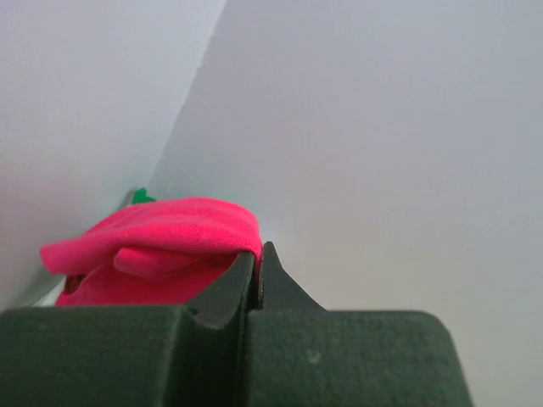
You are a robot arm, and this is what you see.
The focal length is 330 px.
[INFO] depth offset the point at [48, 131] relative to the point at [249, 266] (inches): 7
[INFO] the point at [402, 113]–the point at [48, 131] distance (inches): 16
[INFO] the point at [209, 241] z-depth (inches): 5
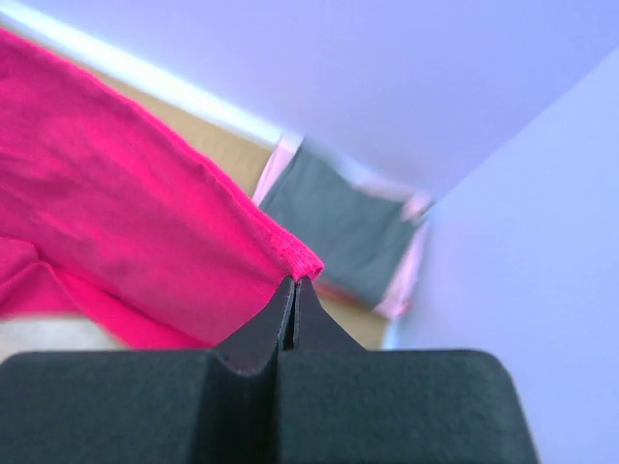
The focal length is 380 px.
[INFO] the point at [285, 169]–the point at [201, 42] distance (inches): 10
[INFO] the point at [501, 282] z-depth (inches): 19
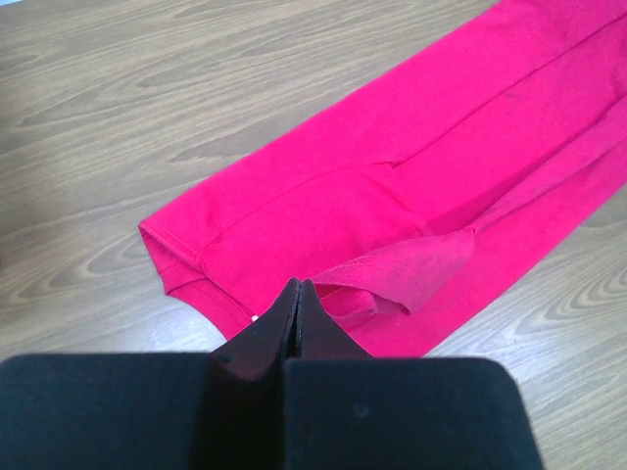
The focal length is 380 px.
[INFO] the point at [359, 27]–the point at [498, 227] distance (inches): 11
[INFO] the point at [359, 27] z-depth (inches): 17
